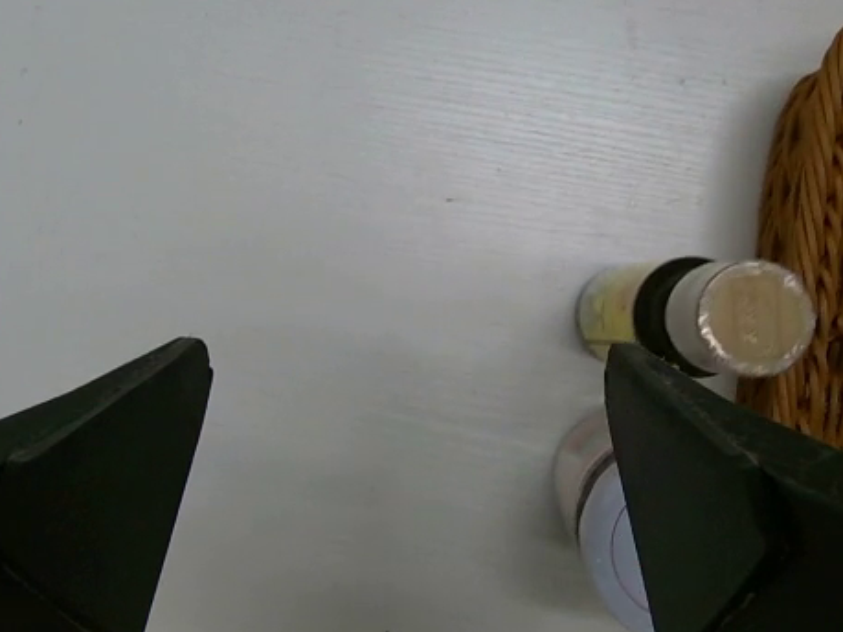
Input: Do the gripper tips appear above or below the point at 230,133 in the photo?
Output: The gripper tips appear below the point at 230,133 in the photo.
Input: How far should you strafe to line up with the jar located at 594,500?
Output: About 2.3 inches right.
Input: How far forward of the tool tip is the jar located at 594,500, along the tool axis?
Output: That'd be 0.3 inches.
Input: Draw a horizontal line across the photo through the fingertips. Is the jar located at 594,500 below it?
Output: Yes.
